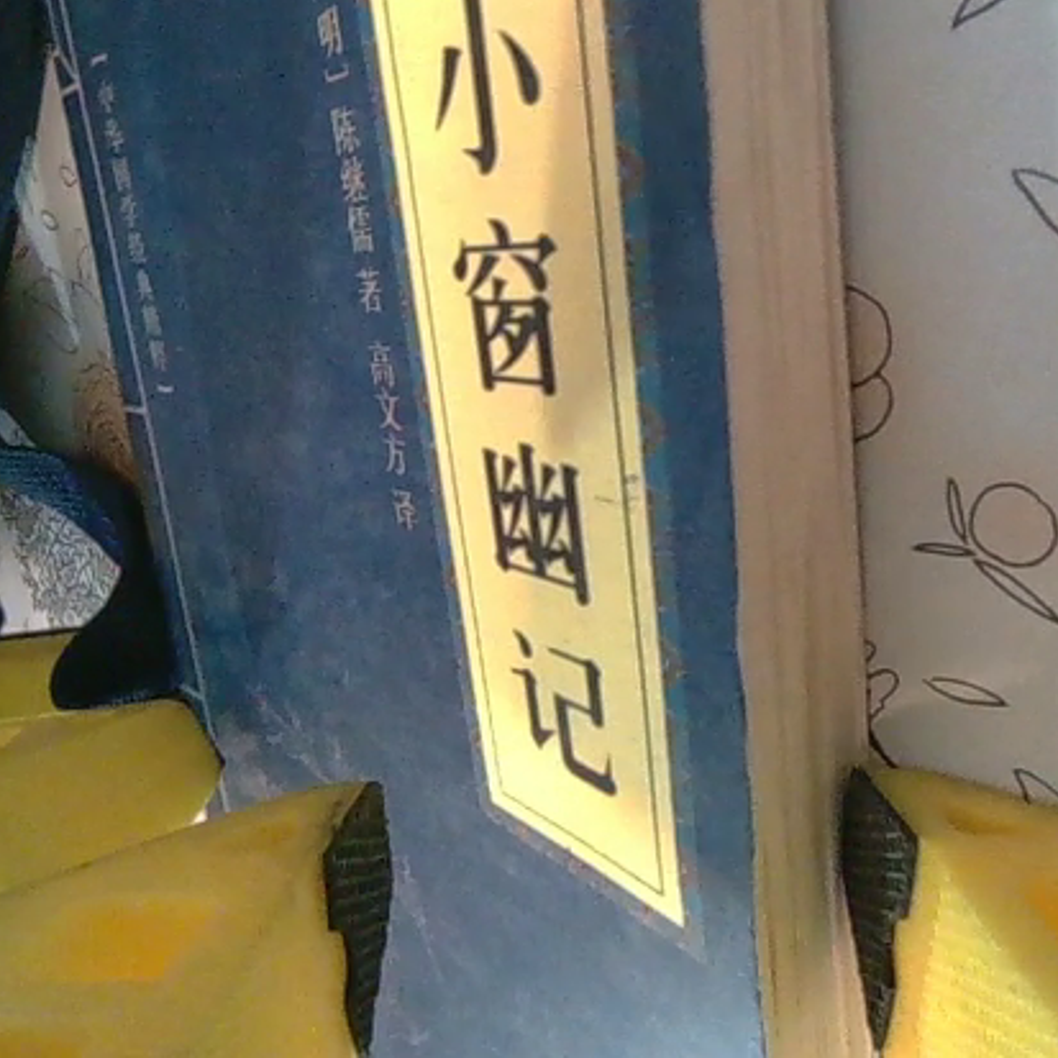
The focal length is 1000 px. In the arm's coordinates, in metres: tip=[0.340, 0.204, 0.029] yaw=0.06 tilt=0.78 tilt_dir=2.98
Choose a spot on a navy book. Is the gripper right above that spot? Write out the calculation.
Navy book: pixel (477, 334)
Where the gripper would land: (614, 823)
Offset right in the picture ≈ -0.014 m
Offset up in the picture ≈ 0.045 m
Picture right, in the arm's axes = (cos(yaw), sin(yaw)) = (cos(0.06), sin(0.06)) = (0.998, 0.060)
Picture up, in the arm's axes = (-sin(yaw), cos(yaw)) = (-0.060, 0.998)
Move = offset right * picture right + offset up * picture up = -0.014 * (0.998, 0.060) + 0.045 * (-0.060, 0.998) = (-0.017, 0.044) m
New position = tip + move = (0.340, 0.204) + (-0.017, 0.044) = (0.323, 0.248) m
Length of the move = sqrt((-0.017)^2 + 0.044^2) = 0.047 m
Lined up (within 0.02 m)? 0.047 >= 0.02, so no
